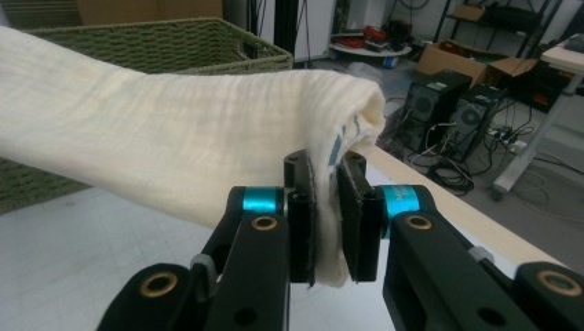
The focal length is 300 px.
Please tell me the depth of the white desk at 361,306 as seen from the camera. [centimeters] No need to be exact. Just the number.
27
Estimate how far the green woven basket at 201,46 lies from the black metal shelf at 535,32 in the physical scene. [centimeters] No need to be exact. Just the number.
275
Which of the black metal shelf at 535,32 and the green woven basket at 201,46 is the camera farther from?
black metal shelf
